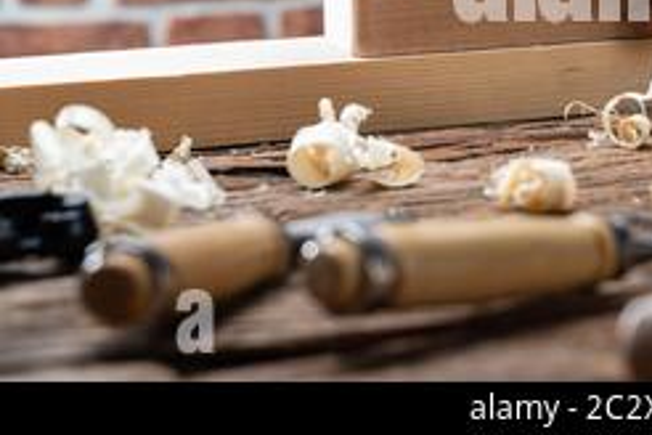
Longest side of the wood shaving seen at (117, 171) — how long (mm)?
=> 95 millimeters.
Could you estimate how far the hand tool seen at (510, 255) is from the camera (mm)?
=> 1030 millimeters.
